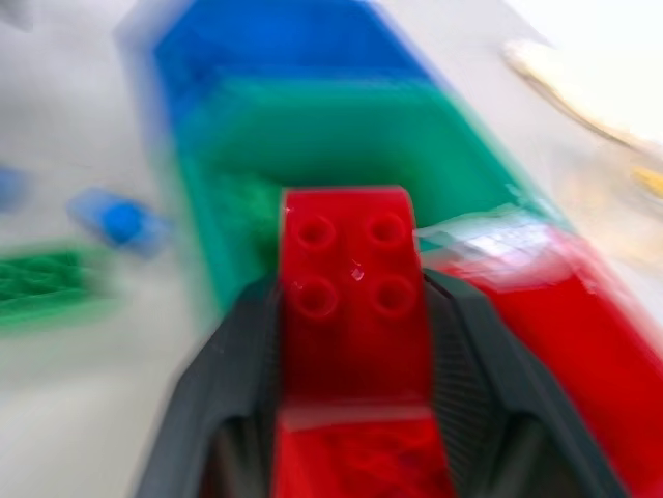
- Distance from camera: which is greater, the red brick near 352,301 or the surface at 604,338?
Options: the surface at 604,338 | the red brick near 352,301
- the surface at 604,338
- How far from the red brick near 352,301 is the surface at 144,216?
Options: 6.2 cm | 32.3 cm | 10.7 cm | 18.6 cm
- 18.6 cm
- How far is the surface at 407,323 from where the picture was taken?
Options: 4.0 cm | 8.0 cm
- 8.0 cm
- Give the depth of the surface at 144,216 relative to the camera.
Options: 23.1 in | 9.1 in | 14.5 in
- 9.1 in
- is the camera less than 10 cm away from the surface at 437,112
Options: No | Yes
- No
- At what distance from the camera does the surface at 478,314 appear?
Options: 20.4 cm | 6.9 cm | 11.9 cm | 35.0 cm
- 6.9 cm
